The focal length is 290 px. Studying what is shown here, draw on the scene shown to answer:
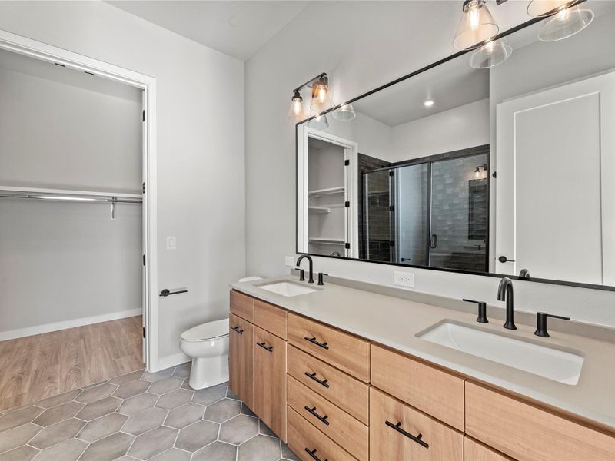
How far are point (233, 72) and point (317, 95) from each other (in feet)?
4.91

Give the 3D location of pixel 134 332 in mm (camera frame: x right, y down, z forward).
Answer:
(-1997, 1181, 3423)

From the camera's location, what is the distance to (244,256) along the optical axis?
307 centimetres

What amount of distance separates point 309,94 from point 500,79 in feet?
4.65

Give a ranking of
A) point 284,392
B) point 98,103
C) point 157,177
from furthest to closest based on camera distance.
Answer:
point 98,103, point 157,177, point 284,392

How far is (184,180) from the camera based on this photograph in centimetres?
271

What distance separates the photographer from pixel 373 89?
5.74 feet

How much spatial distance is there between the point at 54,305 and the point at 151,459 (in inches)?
112

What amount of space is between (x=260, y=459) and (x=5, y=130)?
4012 mm

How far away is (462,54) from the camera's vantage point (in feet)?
4.36

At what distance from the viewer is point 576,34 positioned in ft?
3.31

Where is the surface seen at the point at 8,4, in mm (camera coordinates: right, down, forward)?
(-1945, -1475, 1953)

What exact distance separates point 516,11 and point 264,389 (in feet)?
7.26

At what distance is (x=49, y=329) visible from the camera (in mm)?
3413

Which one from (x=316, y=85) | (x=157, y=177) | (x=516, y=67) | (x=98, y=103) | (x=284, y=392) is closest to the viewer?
(x=516, y=67)

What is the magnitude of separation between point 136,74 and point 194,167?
0.85 meters

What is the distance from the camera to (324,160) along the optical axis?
6.97 ft

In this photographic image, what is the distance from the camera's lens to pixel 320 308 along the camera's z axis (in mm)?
1395

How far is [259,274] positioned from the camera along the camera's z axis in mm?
2850

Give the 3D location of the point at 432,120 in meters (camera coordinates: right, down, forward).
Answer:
(0.64, -0.56, 1.44)

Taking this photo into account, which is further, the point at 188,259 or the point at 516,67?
the point at 188,259

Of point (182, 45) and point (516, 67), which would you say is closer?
point (516, 67)

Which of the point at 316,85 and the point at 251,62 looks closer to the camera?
the point at 316,85
